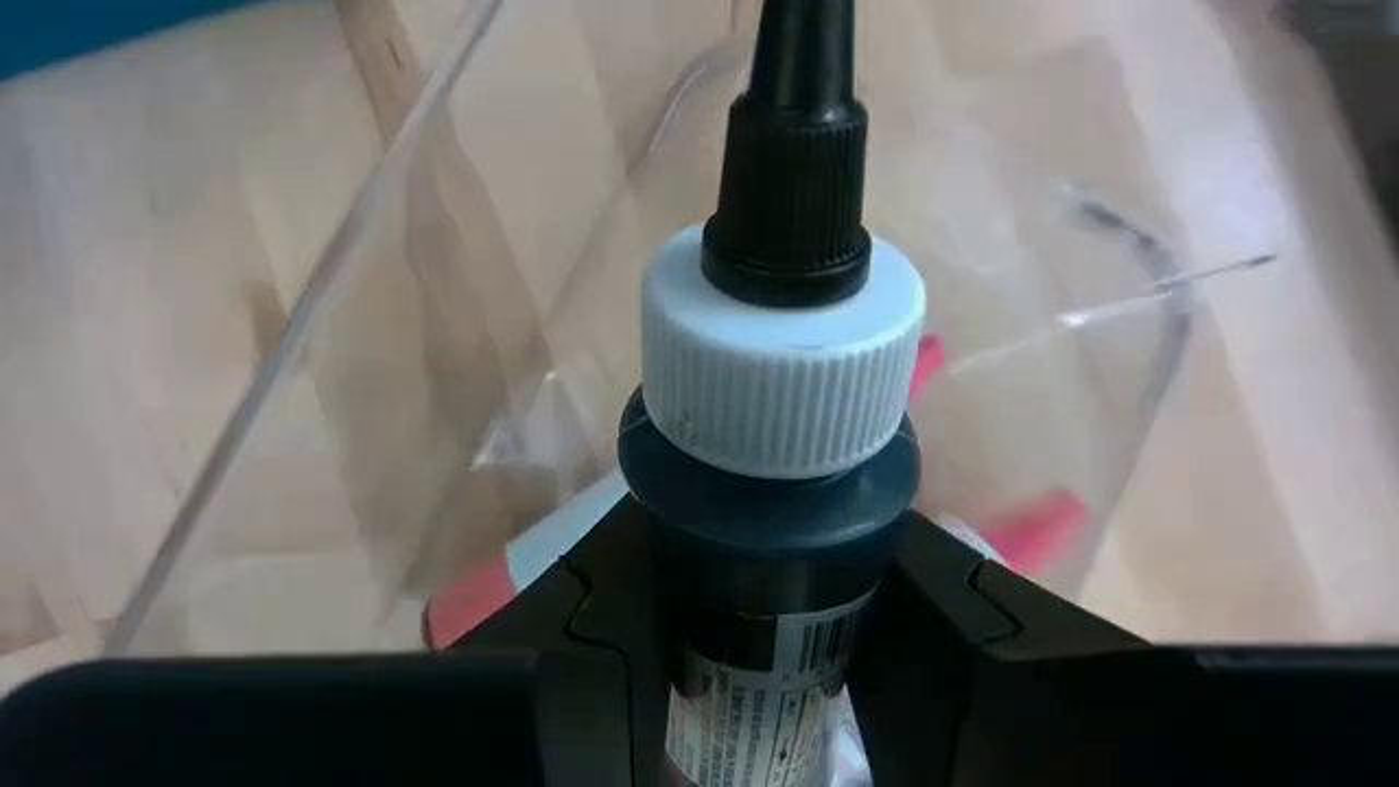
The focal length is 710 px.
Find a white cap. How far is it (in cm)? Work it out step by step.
Pixel: (774, 383)
Opposite edges: (643, 346), (911, 366)
Apparent size = sqrt((911 - 643)^2 + (366 - 346)^2) = 269 px
Real size: about 2.5 cm
Distance = focal length * real size / apparent size = 710 * 2.5 / 269 = 6.6 cm
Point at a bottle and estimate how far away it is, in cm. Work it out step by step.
Pixel: (766, 440)
Opposite edges: (638, 389), (907, 397)
Apparent size = sqrt((907 - 638)^2 + (397 - 389)^2) = 269 px
Real size: about 2.6 cm
Distance = focal length * real size / apparent size = 710 * 2.6 / 269 = 6.9 cm
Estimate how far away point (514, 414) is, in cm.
17.1
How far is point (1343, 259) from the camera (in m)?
0.185
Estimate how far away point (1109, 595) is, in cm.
17.6
